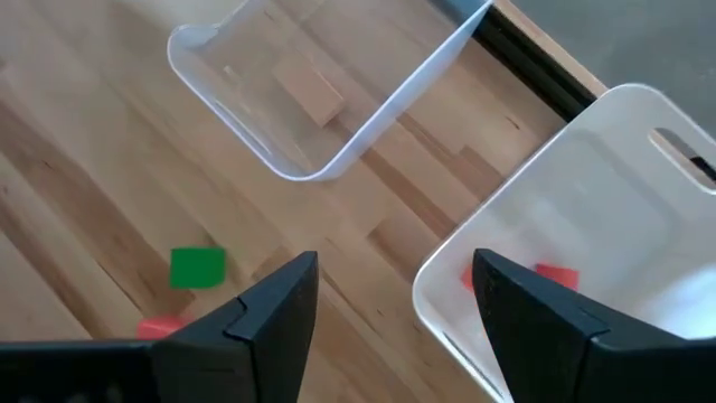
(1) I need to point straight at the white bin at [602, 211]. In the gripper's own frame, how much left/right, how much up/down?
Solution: right: 17.7 centimetres; down: 5.1 centimetres
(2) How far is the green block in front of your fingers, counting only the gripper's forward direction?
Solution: roughly 14.2 centimetres
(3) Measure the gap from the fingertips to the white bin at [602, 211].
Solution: roughly 24.9 centimetres
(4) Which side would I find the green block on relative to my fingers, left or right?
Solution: left
